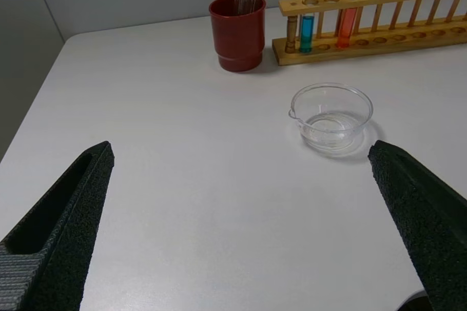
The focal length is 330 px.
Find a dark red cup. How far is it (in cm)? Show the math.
Pixel: (237, 29)
Edge pixels: (213, 32), (263, 34)
Apparent size = sqrt((263 - 213)**2 + (34 - 32)**2) = 50 px
Actual size ~ 7.4 cm
Distance = focal length * actual size / apparent size = 330 * 7.4 / 50 = 48.8 cm
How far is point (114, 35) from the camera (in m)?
0.665
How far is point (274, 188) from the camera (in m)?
0.352
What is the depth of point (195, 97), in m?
0.482
